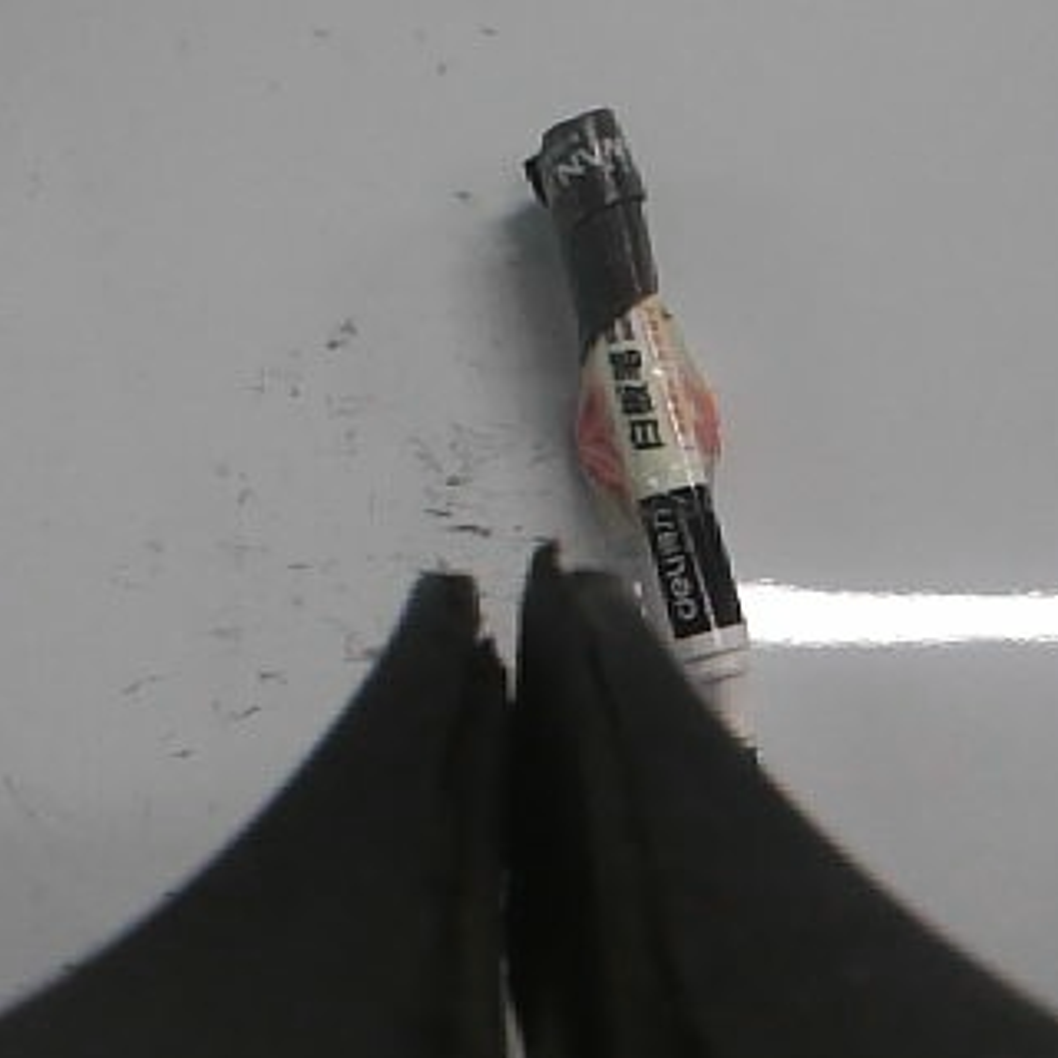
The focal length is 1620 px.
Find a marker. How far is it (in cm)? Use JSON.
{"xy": [646, 408], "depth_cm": 32.0}
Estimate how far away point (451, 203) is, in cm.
35.6
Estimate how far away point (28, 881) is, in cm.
32.4
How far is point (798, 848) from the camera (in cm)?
8.0
